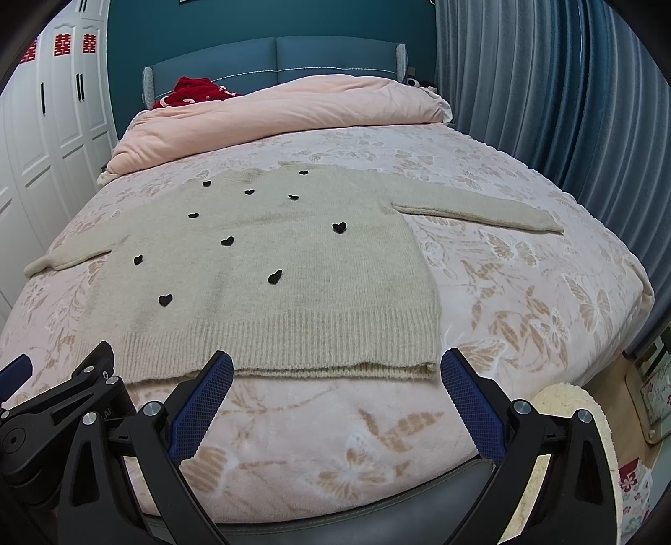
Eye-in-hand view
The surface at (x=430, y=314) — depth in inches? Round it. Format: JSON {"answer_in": 10}
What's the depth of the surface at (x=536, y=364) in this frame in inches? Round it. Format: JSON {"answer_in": 8}
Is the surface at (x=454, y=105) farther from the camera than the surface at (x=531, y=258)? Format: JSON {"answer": true}
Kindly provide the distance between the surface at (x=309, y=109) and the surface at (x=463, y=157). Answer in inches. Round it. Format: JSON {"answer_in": 26}
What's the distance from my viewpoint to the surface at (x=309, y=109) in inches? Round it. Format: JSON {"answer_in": 36}
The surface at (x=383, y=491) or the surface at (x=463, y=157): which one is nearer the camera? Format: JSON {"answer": "surface at (x=383, y=491)"}
